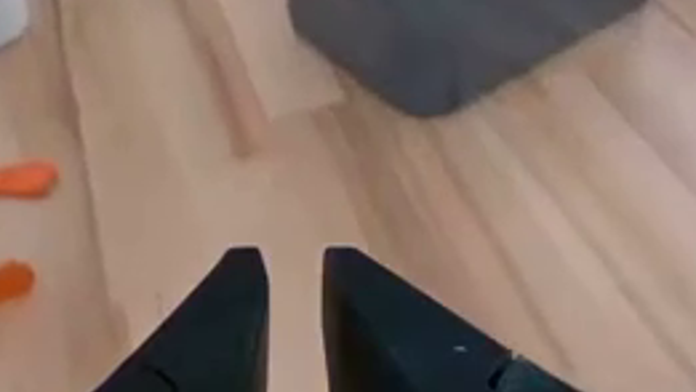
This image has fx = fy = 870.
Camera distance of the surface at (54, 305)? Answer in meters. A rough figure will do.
Estimated at 0.35 meters.
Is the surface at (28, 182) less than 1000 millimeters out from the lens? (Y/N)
Y
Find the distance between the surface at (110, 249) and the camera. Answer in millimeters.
375 millimeters.
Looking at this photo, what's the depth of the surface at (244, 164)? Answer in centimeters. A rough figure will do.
Estimated at 41 centimeters.
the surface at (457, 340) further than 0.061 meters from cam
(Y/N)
Y
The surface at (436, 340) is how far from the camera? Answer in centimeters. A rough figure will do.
The surface at (436, 340) sits about 8 centimeters away.
